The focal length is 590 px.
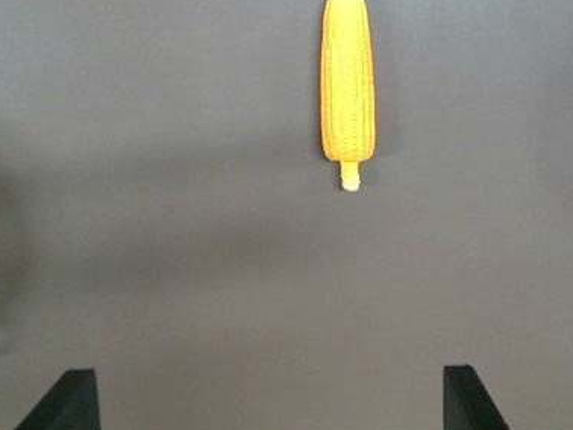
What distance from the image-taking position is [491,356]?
0.624m

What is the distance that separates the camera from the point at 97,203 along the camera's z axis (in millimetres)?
608

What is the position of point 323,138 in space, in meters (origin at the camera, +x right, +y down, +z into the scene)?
(0.035, -0.073, 0.548)

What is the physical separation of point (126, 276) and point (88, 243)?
0.052 metres

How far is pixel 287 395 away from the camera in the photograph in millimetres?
656

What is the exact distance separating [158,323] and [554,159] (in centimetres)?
43.9

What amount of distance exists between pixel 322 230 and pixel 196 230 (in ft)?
0.422

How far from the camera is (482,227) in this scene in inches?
23.02

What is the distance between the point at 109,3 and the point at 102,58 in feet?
0.172

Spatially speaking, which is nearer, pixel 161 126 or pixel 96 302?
pixel 161 126

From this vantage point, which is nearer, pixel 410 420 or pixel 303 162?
pixel 303 162

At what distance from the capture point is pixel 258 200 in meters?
0.595

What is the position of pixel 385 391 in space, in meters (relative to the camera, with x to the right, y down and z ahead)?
(0.107, 0.189, 0.645)

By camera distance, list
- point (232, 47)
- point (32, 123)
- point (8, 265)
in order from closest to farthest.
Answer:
point (232, 47)
point (32, 123)
point (8, 265)

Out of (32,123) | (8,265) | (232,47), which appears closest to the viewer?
(232,47)

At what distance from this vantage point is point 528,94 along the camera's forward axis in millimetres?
543

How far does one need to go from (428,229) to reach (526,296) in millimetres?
126

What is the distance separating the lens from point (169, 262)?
0.621 meters

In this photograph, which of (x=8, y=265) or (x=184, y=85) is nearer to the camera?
(x=184, y=85)

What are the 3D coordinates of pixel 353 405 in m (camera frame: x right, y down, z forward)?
(0.074, 0.205, 0.653)

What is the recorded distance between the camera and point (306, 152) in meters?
0.577

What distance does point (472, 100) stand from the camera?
1.803ft

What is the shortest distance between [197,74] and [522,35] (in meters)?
0.311
